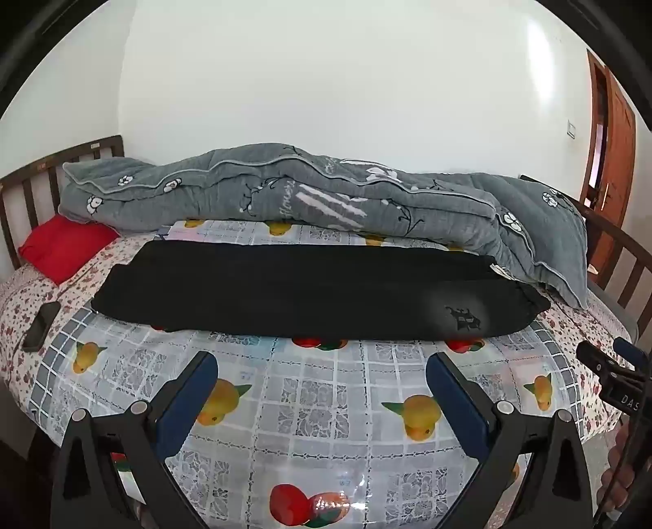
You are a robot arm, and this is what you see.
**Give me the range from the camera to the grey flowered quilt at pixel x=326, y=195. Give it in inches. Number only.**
23.5

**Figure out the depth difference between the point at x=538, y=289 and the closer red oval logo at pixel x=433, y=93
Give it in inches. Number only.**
Red oval logo not visible

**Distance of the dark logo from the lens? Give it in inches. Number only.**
15.4

